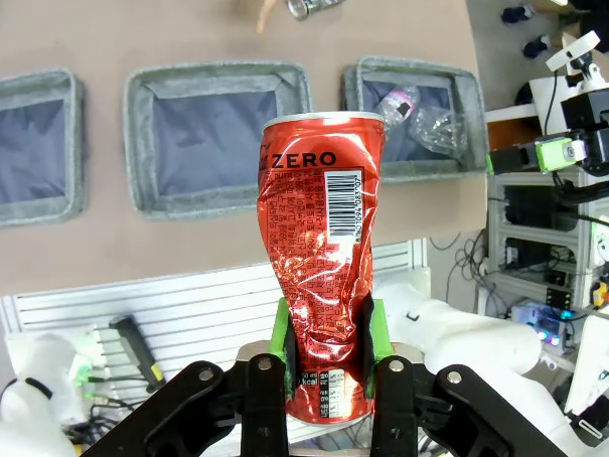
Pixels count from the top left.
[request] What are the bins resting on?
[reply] They are resting on a plain tan tabletop.
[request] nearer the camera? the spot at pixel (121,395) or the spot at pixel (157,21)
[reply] the spot at pixel (157,21)
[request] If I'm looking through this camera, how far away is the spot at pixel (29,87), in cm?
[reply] 43.0 cm
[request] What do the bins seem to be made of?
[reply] The bins seem to be made of grey fabric.
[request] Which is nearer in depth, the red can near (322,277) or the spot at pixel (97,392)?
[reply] the red can near (322,277)
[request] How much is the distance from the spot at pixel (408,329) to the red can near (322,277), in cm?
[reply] 66.3 cm
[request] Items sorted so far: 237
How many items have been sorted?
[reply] 237 items
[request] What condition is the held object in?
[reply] It is crumpled and dented.
